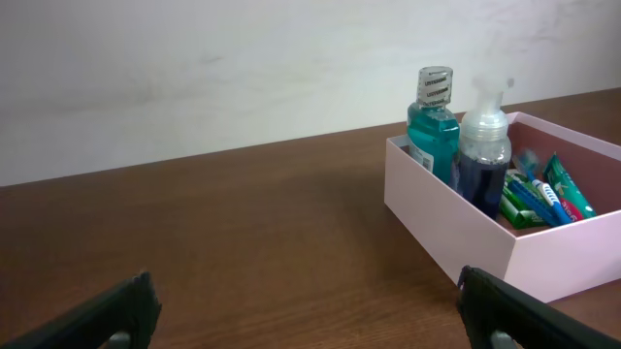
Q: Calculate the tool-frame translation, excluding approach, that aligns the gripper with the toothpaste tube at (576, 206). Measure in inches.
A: Go 10.8 in to the right and 3.9 in down.
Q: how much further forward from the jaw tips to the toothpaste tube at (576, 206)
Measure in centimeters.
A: About 20.4 cm along the axis.
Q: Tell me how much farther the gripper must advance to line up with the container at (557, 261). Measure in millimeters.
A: Around 118 mm forward.
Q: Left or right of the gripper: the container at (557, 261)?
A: right
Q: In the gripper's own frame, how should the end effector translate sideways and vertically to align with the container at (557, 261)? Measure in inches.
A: The in-plane displacement from the gripper axis to the container at (557, 261) amounts to 7.5 in to the right and 3.7 in down.
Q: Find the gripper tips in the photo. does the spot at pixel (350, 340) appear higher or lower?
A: In the photo, the spot at pixel (350, 340) appears lower than the gripper tips.
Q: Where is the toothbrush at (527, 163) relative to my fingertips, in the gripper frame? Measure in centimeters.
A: Using the gripper's own axes, the move from the fingertips to the toothbrush at (527, 163) is 27.3 cm to the right, 8.8 cm down and 29.2 cm forward.
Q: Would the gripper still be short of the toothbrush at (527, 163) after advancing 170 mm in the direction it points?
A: Yes
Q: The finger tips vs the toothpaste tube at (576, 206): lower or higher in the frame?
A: The finger tips are lower in the frame.
